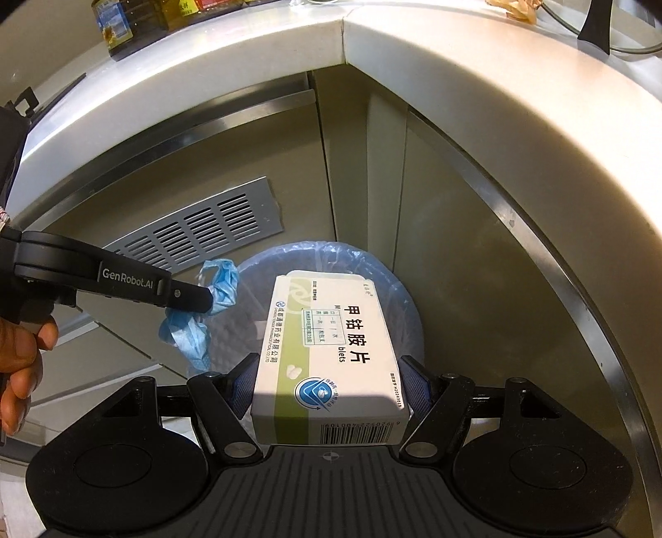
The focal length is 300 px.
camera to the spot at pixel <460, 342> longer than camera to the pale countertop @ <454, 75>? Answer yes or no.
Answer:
yes
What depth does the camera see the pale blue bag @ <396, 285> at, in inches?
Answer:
The pale blue bag @ <396, 285> appears at a camera distance of 12.6 inches.
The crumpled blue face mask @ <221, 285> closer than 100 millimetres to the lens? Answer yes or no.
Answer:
no
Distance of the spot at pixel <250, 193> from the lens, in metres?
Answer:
From where the picture was taken, the spot at pixel <250, 193> is about 0.290 metres away.
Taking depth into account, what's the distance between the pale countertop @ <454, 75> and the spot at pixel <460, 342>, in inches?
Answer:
The distance from the pale countertop @ <454, 75> to the spot at pixel <460, 342> is 7.8 inches.
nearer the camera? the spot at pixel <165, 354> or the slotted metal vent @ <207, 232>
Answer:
For the spot at pixel <165, 354> versus the slotted metal vent @ <207, 232>, closer to the camera is the slotted metal vent @ <207, 232>.
